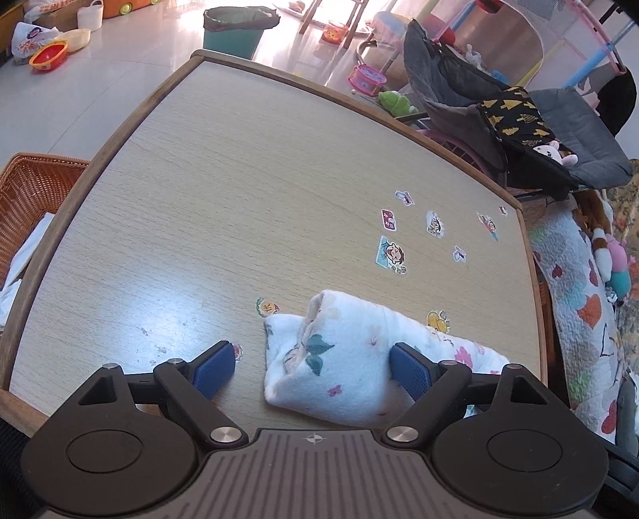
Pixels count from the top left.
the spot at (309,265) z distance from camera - 0.20m
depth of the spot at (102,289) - 0.14m
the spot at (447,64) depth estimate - 0.74m
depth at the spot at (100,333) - 0.13m
